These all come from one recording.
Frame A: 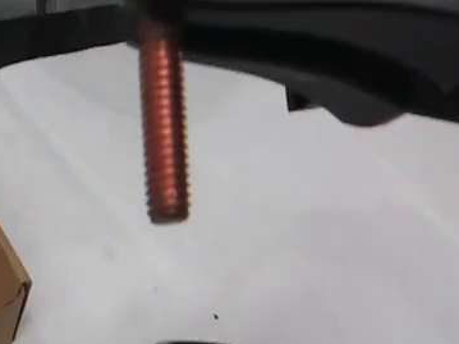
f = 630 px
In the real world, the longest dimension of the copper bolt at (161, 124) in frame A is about 4 cm.
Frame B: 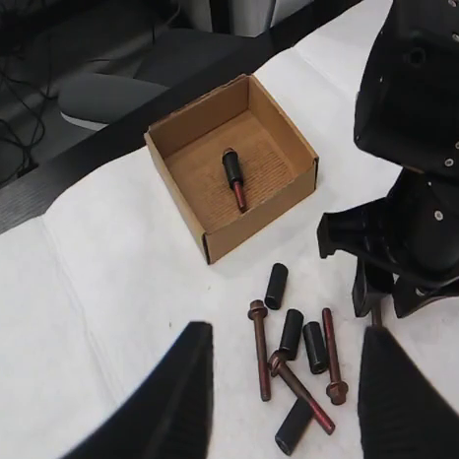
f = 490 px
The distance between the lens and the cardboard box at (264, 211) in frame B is 45 cm.
